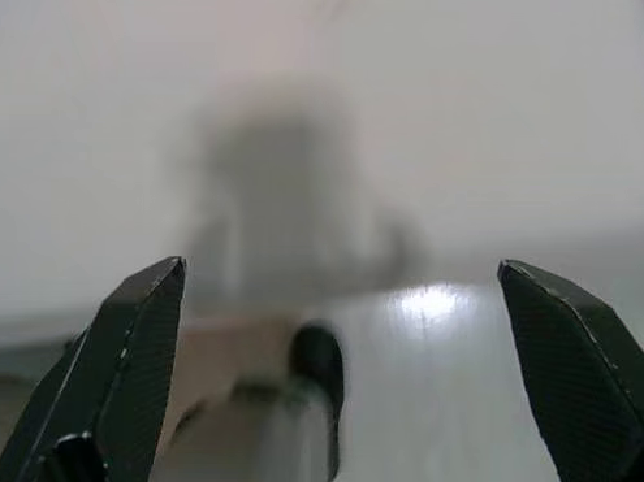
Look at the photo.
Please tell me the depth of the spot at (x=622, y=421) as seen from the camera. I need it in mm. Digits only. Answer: 72
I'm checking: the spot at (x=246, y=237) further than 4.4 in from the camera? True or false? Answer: True
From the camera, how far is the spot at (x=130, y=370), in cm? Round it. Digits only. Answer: 8
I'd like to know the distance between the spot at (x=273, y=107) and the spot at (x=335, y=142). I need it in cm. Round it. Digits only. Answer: 3
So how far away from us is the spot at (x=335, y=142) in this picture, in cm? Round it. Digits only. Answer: 22
